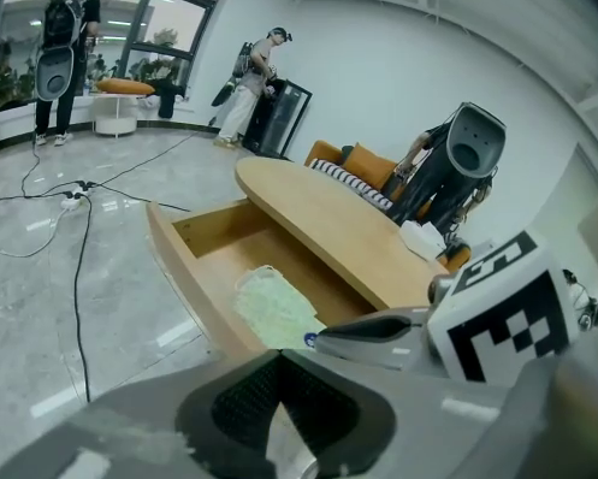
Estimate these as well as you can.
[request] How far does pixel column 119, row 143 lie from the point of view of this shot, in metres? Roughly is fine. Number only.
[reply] 1.06
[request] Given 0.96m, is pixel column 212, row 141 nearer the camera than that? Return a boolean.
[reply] False
